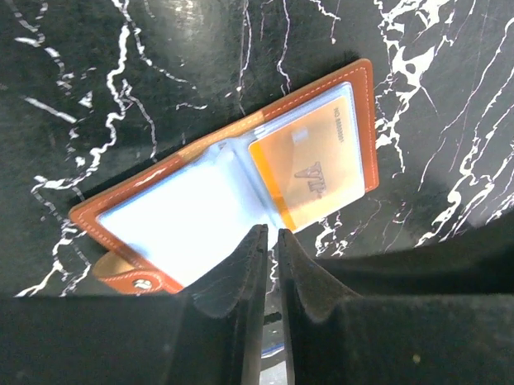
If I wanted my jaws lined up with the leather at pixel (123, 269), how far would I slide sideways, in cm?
Left 7.8 centimetres.
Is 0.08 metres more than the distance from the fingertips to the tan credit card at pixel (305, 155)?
Yes.
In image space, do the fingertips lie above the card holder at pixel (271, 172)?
No.
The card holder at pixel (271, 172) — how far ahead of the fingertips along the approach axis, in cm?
4.8 centimetres.
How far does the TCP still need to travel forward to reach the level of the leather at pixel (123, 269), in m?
0.005 metres.
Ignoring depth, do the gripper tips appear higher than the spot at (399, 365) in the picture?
Yes.
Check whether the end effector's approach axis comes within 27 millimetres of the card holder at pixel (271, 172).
Yes.
